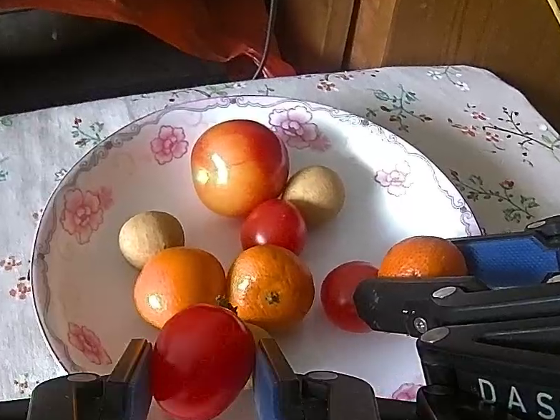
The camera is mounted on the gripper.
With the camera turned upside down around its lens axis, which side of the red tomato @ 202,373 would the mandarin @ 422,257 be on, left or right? left
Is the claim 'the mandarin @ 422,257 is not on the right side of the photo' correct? no
